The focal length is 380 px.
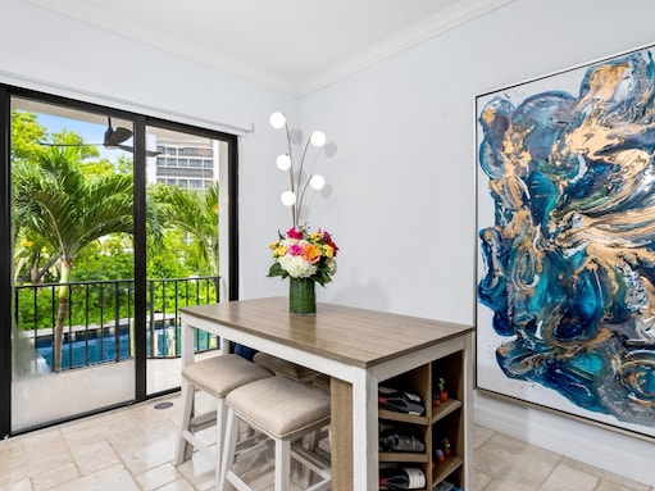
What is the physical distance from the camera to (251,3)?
2.43m

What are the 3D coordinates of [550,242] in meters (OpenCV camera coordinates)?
(1.22, -0.01, 2.05)

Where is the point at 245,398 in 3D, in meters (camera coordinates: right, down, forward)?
(-0.33, 0.62, 1.55)

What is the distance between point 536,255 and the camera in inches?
82.8

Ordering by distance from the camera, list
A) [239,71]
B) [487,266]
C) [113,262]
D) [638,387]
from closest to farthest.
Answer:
1. [638,387]
2. [487,266]
3. [113,262]
4. [239,71]

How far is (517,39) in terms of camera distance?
2.23 metres

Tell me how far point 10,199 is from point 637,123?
11.1ft

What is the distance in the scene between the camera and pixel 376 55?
2.97 metres

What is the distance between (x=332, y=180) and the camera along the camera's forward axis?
11.1 feet

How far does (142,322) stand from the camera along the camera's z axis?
279cm

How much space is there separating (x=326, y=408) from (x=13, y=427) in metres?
2.12

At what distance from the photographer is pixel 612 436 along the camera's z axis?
74.5 inches

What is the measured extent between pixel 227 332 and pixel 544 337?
1.69m

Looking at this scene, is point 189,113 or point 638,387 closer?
point 638,387

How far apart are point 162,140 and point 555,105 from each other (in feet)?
8.90

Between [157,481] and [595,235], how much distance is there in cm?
249

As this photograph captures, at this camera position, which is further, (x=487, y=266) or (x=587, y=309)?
(x=487, y=266)

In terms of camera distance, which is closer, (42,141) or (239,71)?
(42,141)

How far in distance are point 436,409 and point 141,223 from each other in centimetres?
234

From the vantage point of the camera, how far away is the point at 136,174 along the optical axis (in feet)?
9.13

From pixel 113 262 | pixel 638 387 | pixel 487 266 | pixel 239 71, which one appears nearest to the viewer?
pixel 638 387

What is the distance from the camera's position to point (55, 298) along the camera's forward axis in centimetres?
255

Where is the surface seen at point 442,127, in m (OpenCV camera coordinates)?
(0.78, -0.79, 2.58)
